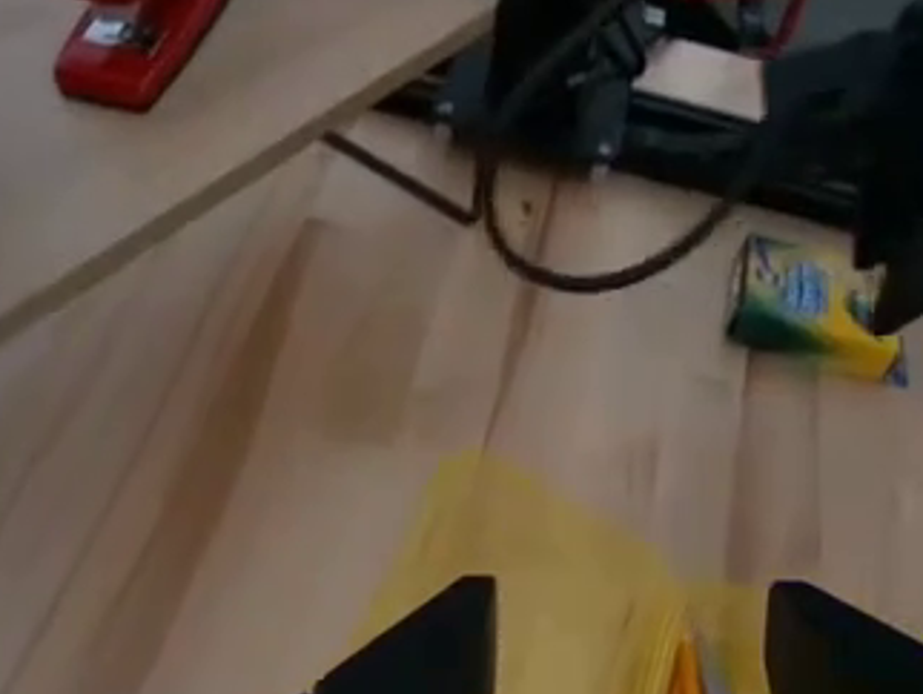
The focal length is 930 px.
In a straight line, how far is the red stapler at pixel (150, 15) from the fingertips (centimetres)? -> 39.1 cm.
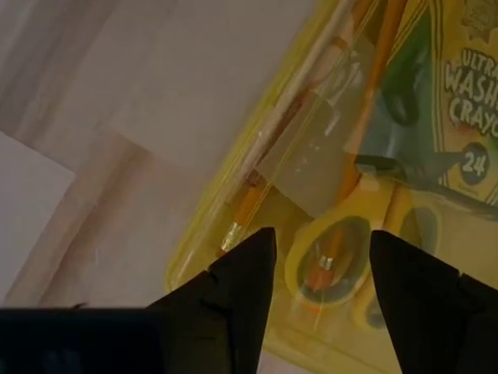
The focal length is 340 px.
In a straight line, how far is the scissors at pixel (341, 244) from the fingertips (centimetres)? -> 6.0 cm.
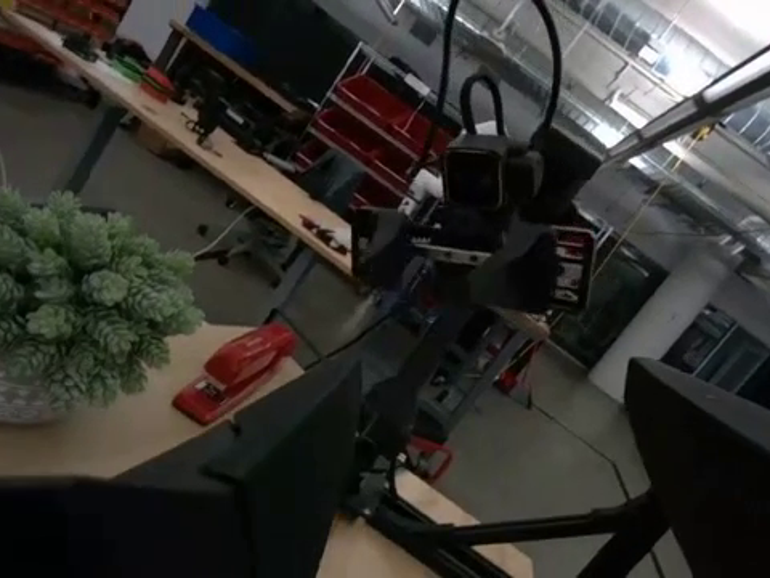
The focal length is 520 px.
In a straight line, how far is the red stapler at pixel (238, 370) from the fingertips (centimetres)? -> 41.9 cm.
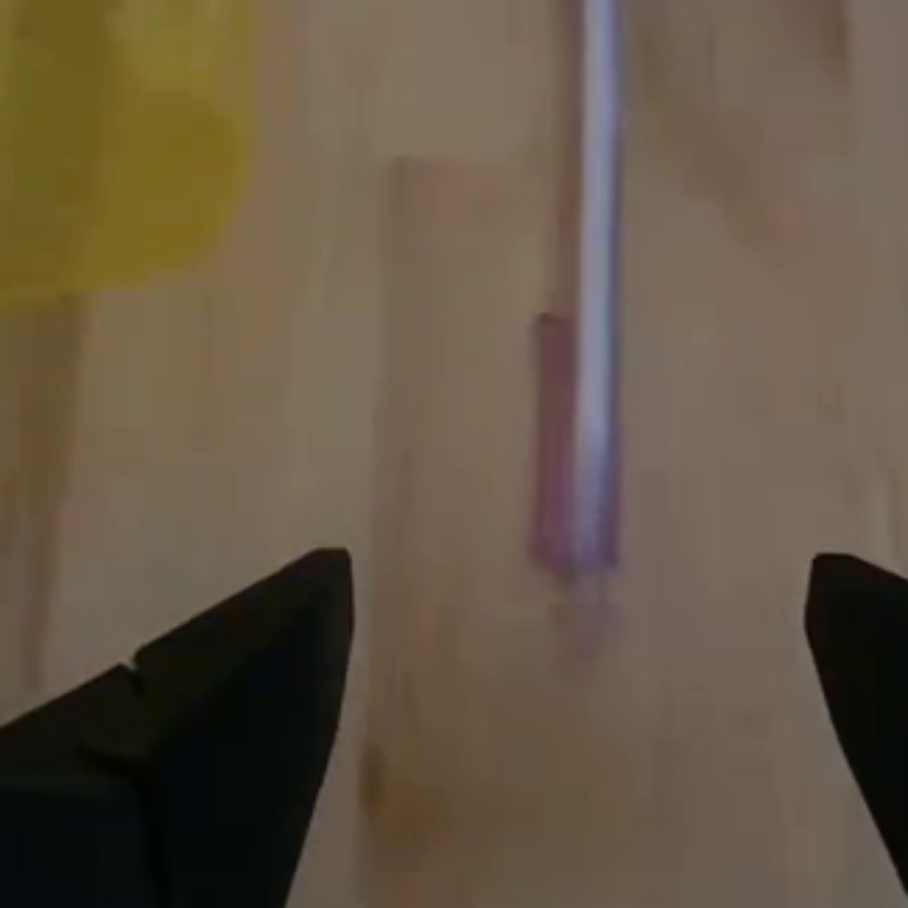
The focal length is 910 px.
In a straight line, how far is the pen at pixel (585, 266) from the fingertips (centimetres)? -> 7.2 cm.
